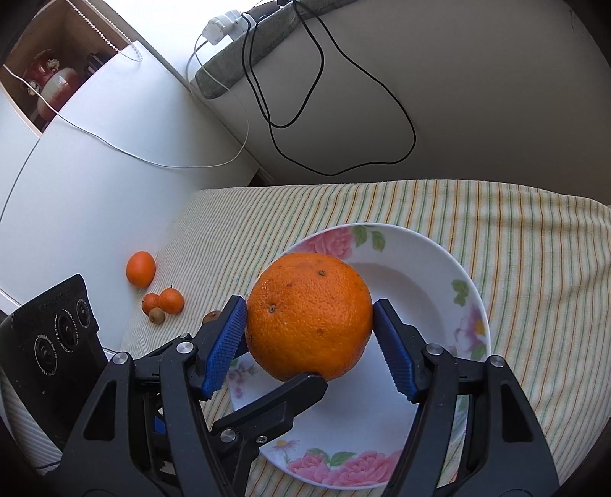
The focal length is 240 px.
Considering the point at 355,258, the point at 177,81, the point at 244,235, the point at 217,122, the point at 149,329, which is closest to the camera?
the point at 355,258

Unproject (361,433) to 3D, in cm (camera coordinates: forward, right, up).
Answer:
(10.6, 3.4, -11.8)

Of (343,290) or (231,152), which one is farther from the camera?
(231,152)

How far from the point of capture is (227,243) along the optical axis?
0.293 m

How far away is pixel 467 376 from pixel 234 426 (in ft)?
0.298

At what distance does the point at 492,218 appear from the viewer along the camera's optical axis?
0.136 m

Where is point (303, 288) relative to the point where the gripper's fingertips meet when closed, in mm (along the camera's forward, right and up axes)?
(-26, -3, 15)

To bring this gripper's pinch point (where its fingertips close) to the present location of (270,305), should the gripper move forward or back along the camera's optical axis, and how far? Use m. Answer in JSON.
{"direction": "back", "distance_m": 0.025}

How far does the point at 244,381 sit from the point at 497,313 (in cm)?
18.4

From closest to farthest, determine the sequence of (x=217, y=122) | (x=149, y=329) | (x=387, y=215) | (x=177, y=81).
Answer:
1. (x=387, y=215)
2. (x=149, y=329)
3. (x=177, y=81)
4. (x=217, y=122)

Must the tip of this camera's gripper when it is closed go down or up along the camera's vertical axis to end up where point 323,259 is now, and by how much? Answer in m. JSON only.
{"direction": "up", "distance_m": 0.028}

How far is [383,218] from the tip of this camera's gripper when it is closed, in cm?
10.6

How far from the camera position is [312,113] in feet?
1.262

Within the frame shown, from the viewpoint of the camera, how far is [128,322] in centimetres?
38.0

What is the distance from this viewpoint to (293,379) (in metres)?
0.087

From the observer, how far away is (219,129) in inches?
20.39

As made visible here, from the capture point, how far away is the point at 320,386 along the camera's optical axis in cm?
9.0

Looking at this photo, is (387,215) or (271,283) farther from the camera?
(387,215)

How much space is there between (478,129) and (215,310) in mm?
435

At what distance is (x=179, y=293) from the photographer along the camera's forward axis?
29.2cm

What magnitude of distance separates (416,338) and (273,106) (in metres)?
0.449

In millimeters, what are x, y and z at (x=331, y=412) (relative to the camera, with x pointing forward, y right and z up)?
(128, 16, -116)

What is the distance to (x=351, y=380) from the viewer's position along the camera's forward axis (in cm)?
13.5

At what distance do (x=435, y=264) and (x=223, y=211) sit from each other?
12.07 inches

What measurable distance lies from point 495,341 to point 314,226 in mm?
186

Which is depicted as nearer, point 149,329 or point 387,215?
point 387,215

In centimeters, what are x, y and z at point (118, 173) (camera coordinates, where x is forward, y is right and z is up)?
(35.2, -38.6, 13.9)
